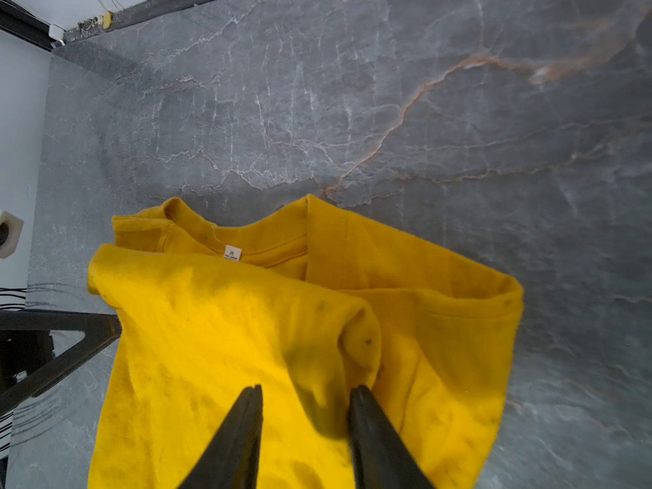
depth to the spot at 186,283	13.4 cm
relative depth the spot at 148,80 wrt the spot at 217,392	9.2 cm
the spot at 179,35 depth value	22.3 cm
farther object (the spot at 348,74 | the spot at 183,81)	the spot at 183,81
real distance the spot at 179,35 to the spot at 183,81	4.0 cm
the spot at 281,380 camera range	11.3 cm
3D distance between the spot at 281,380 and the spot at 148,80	28.2 cm
